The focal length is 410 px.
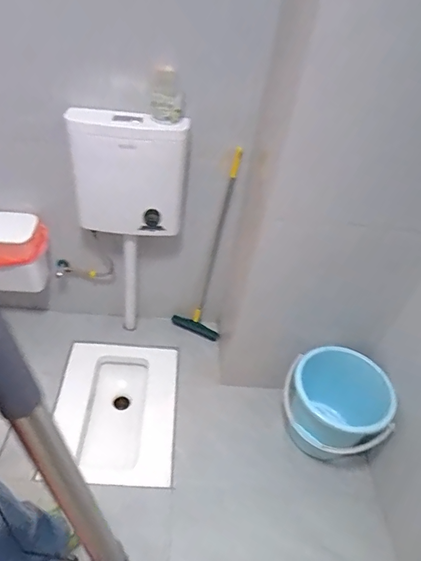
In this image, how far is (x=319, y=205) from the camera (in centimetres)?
121.8

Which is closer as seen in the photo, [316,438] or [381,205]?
[381,205]

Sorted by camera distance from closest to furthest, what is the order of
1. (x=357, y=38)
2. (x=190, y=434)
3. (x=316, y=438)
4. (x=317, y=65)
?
1. (x=357, y=38)
2. (x=317, y=65)
3. (x=316, y=438)
4. (x=190, y=434)

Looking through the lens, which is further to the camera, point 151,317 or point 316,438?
point 151,317

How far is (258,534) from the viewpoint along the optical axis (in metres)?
1.21

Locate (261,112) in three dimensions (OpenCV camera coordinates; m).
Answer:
(0.144, -0.474, 1.192)

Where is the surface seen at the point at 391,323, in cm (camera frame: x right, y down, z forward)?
(54.2, 13.1, 125.5)

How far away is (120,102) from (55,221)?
17.28 inches

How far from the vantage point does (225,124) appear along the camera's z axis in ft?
4.26

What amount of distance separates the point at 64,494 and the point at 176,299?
139.1 cm

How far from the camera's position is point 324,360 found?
1.45 meters

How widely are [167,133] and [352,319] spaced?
812mm

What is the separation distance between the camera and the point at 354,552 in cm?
114.5

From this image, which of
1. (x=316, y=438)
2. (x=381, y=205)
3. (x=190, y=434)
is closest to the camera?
(x=381, y=205)

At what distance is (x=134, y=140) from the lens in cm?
121.8

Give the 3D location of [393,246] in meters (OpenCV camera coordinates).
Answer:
(0.500, -0.092, 1.154)

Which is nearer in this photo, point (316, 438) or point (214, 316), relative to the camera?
point (316, 438)

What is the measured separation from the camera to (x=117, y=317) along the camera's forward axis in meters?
1.71

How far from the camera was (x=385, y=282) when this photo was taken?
1197 millimetres

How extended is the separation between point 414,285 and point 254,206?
509 millimetres

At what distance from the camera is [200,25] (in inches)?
46.76

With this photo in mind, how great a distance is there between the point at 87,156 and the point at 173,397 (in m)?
0.94

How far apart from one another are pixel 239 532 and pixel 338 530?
0.29 meters
